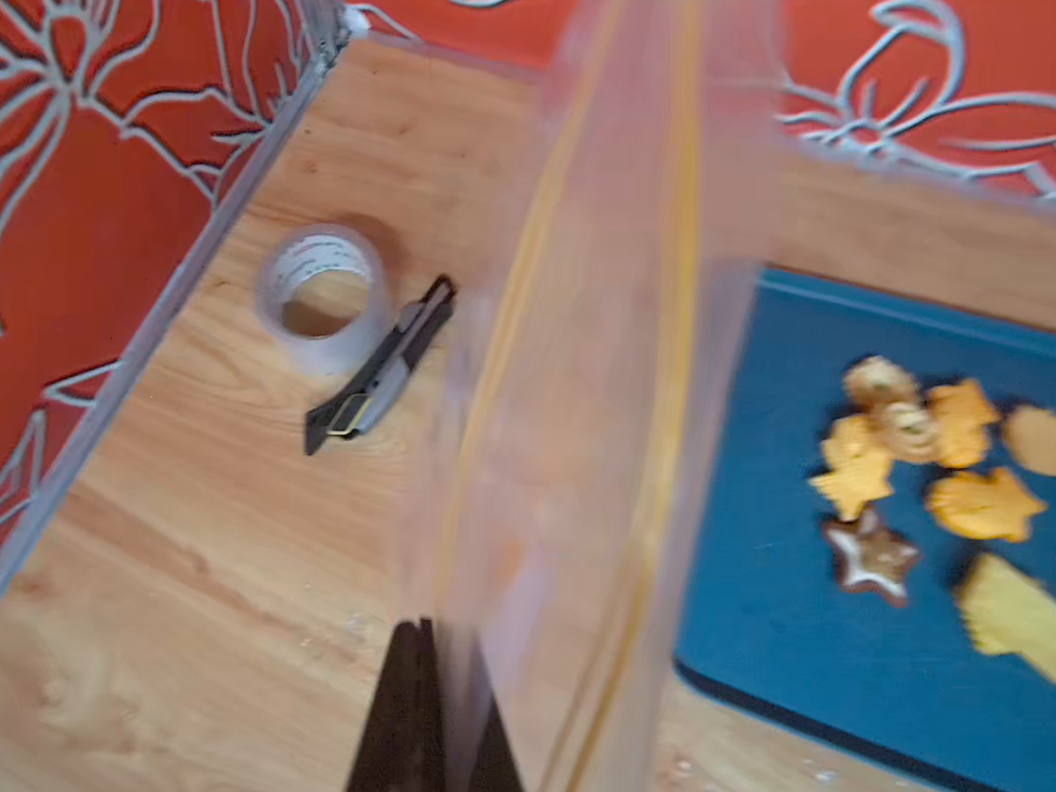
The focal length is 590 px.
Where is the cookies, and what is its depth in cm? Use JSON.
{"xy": [993, 511], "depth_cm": 34.0}
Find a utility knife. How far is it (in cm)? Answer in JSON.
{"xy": [383, 364], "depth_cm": 41.1}
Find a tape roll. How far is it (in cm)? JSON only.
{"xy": [324, 298], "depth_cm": 45.2}
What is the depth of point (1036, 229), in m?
0.445
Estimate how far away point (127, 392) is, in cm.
43.5
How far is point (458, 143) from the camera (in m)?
0.512
